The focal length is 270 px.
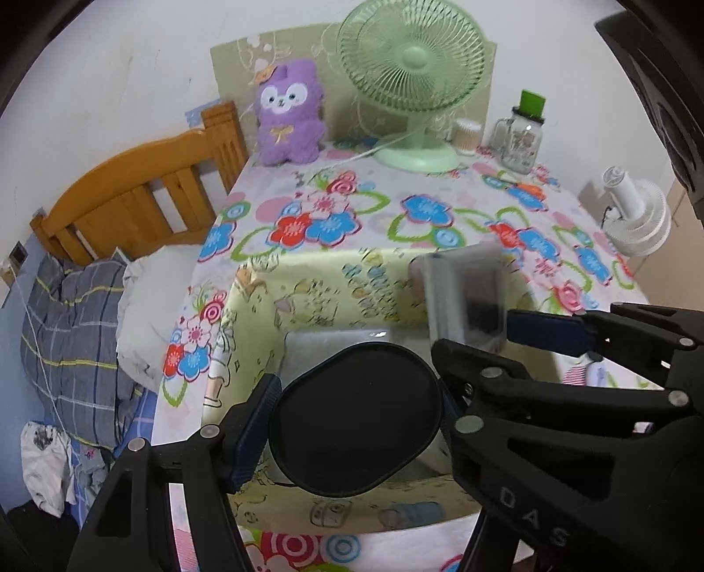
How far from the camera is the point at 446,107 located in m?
0.308

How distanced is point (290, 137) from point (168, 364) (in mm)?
415

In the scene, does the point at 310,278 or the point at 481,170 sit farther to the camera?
the point at 481,170

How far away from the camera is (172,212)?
1.943 feet

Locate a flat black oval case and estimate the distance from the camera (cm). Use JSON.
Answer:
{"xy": [356, 417], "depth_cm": 9.8}

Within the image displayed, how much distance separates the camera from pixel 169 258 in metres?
0.418

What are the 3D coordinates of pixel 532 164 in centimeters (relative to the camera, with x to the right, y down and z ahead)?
(37.0, -29.9, 41.7)

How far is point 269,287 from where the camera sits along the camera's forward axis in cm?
18.8

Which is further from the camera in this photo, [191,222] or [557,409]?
[191,222]

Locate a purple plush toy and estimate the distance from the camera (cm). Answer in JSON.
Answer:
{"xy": [287, 114], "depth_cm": 38.0}

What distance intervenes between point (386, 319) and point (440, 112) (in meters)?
0.343

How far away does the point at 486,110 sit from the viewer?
447mm

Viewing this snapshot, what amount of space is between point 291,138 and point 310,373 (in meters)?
0.457

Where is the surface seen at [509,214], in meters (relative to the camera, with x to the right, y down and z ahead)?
(0.240, -0.144, 0.354)

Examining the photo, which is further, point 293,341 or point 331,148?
point 331,148

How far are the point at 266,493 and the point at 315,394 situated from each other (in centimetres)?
7.1

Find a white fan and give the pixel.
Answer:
[633, 215]

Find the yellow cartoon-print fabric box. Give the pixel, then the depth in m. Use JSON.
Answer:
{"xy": [307, 299], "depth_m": 0.198}

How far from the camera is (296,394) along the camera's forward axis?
0.107 metres

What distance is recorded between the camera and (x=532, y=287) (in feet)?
0.894

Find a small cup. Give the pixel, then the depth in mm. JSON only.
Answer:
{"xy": [466, 132], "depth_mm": 440}

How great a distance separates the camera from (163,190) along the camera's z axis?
0.532 metres

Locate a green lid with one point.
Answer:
(533,104)
